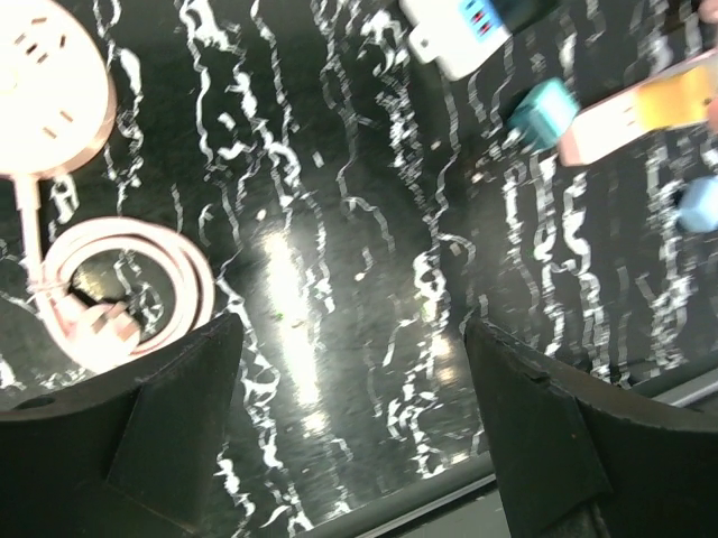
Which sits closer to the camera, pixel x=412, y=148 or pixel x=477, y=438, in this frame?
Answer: pixel x=412, y=148
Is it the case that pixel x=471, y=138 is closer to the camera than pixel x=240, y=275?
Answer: No
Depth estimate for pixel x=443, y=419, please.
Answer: It's about 39.4 cm away.
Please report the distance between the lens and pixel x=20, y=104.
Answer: Depth: 23.5 cm.
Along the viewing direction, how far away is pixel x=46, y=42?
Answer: Depth: 23.6 cm.
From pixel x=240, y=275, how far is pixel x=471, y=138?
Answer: About 22.4 cm apart.
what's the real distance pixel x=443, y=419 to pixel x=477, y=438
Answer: Best guess: 4.6 cm.
